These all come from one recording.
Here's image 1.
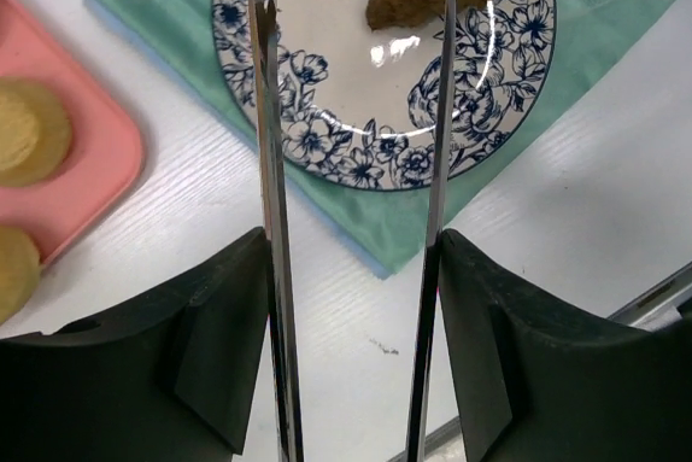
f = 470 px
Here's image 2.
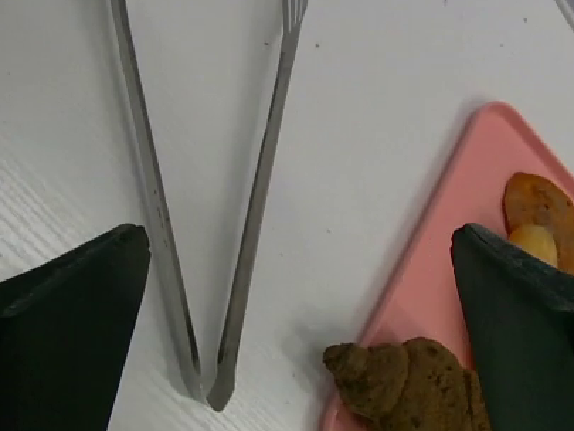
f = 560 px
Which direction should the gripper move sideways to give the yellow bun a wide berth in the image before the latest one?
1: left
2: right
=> 2
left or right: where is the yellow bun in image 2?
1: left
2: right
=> 2
